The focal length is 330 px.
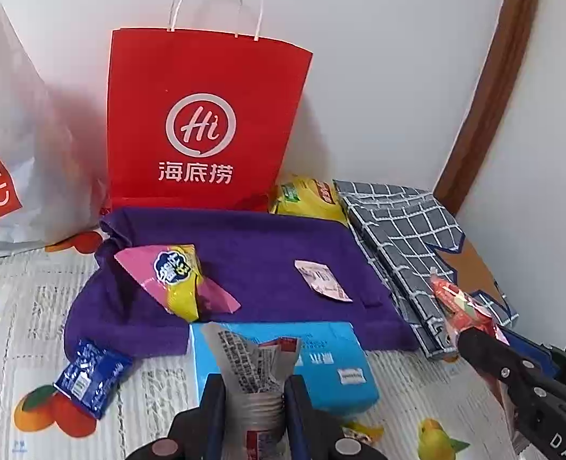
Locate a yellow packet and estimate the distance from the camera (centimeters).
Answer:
(305, 199), 52.8 centimeters

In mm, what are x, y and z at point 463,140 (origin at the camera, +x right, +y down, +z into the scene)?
(411, -224, 662)

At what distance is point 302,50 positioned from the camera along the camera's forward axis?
0.35m

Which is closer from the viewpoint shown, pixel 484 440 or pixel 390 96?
pixel 484 440

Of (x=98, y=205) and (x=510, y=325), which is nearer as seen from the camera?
(x=98, y=205)

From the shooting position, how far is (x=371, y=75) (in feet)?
1.76

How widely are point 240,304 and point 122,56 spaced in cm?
31.3

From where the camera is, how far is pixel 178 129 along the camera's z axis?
1.232ft

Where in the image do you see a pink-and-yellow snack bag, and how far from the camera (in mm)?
(176,280), 298 mm

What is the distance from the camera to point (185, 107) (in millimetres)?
362

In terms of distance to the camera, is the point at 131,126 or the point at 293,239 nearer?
the point at 131,126

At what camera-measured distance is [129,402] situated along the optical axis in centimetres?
23.4

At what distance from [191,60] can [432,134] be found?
53.0 cm

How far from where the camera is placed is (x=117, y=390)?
239 mm

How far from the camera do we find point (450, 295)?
16.6 cm

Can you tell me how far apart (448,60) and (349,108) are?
0.845 feet

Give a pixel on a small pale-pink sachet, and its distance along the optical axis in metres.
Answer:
(321, 280), 0.405 metres

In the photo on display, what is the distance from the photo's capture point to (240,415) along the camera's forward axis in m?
0.10

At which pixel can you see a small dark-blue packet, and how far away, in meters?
(90, 376), 0.224 meters

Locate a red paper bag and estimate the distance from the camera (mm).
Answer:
(205, 121), 380 mm

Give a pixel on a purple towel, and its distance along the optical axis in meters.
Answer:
(259, 245), 0.462 meters

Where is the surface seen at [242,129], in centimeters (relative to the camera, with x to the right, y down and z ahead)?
(-4.8, -12.7, 39.8)

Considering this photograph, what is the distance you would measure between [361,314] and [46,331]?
0.36m
